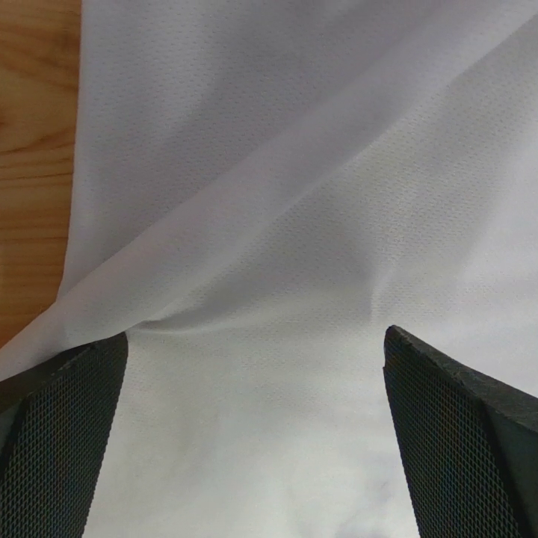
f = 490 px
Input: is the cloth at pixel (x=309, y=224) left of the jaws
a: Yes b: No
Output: b
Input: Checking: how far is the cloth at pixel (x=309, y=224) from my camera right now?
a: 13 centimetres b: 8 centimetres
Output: a
